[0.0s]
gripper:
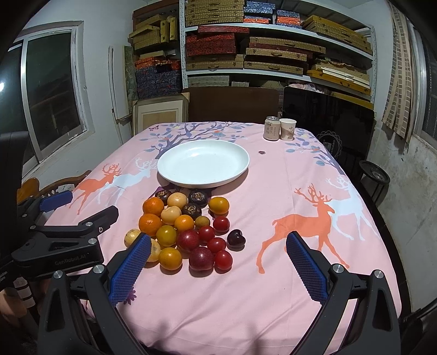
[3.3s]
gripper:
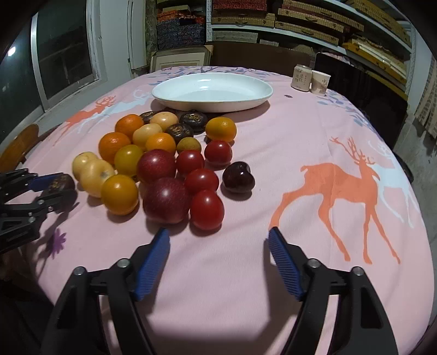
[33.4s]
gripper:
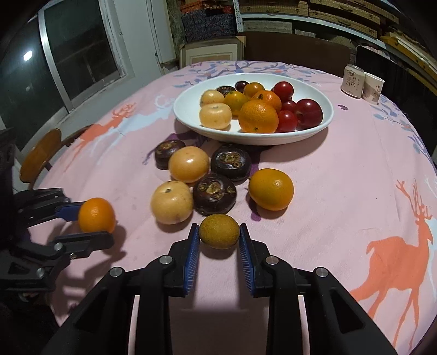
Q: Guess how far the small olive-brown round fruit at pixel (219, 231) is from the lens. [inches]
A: I'd say 4.4 inches.
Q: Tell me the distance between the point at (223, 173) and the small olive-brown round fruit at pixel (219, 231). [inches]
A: Somewhere around 2.7 inches.
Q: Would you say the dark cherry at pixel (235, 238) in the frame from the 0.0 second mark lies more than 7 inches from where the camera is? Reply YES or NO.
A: YES
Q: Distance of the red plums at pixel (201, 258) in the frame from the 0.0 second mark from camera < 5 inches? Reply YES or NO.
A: NO
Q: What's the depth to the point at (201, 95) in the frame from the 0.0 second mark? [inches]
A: It's roughly 55.2 inches from the lens.
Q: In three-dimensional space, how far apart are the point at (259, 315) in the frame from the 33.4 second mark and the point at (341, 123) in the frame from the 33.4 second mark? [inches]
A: Looks like 12.2 inches.
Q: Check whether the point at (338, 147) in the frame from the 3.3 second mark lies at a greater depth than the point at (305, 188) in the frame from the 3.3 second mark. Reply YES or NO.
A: YES
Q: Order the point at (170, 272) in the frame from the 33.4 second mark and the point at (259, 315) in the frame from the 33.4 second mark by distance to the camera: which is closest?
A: Pretty sure it's the point at (170, 272) in the frame from the 33.4 second mark.
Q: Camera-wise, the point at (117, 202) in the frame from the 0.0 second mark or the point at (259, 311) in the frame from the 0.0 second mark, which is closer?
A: The point at (259, 311) in the frame from the 0.0 second mark is the nearer one.
